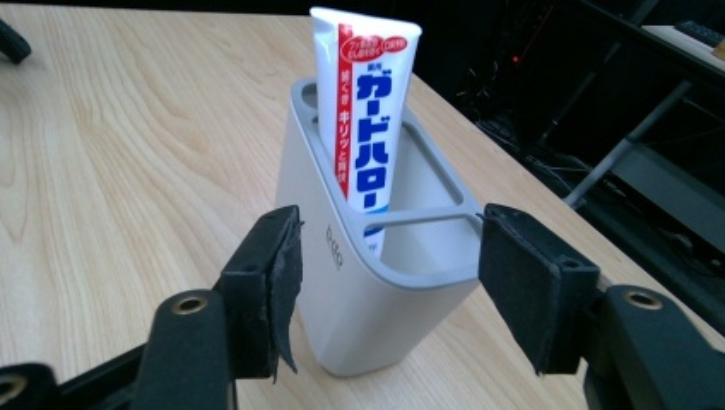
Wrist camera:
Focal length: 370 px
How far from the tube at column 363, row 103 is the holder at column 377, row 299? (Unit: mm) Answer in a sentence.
Taking depth into account, the holder at column 377, row 299 and the tube at column 363, row 103 are 91 mm apart.
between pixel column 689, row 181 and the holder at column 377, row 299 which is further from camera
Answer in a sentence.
Given pixel column 689, row 181 and the holder at column 377, row 299, the farther one from the lens is pixel column 689, row 181.
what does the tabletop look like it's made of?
Light wood or wood-look laminate.
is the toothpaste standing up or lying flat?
It's standing upright, leaning a little.
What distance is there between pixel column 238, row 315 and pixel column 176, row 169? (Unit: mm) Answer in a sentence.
The actual distance between pixel column 238, row 315 and pixel column 176, row 169 is close to 267 mm.
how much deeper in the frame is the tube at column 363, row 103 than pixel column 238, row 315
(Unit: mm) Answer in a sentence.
The tube at column 363, row 103 is farther from the camera than pixel column 238, row 315 by 109 mm.
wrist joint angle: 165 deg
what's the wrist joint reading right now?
The wrist joint is at 165 degrees.
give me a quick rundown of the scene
A pale grey holder with divided slots sits on a light wood-grain table, with a white, red and blue tube with Japanese text in it. Two black gripper fingers are on either side of the holder. The background is dark, with some cables and part of another desk on the right.
